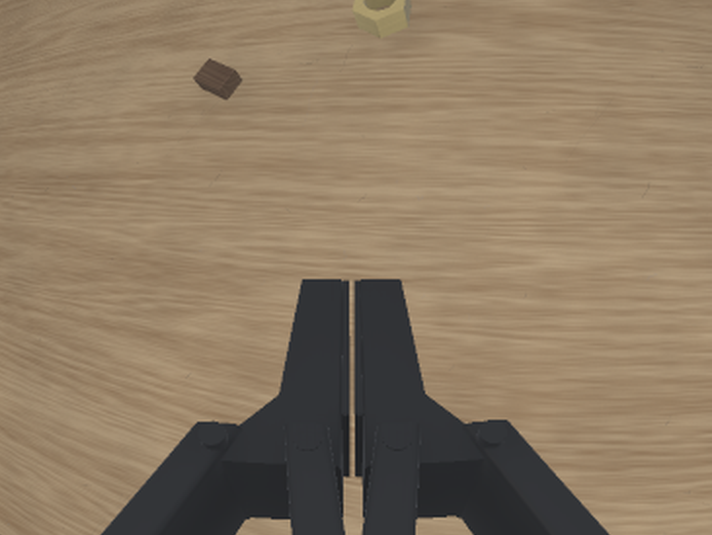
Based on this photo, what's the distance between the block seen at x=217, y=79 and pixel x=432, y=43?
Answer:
around 16.1 centimeters
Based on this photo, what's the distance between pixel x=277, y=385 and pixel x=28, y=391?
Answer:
around 21.6 centimeters
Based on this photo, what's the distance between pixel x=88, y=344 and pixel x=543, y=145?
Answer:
around 34.0 centimeters
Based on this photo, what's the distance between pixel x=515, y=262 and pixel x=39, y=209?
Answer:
around 38.3 centimeters
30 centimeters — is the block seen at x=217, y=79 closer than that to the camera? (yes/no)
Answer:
no
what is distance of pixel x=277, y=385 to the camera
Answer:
around 30.0 centimeters
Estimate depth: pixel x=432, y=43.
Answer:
around 34.0 centimeters
